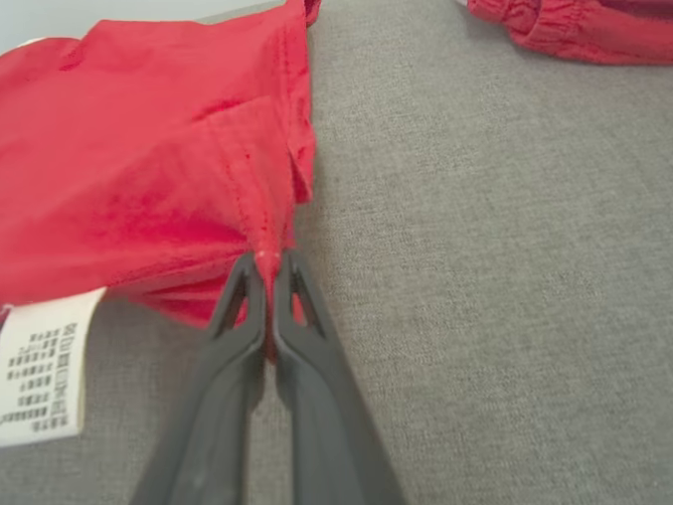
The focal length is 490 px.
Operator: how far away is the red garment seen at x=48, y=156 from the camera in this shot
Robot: 23.5 centimetres
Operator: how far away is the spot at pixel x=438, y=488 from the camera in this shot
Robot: 14.8 centimetres
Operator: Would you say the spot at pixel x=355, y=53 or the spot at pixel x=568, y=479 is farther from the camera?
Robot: The spot at pixel x=355, y=53
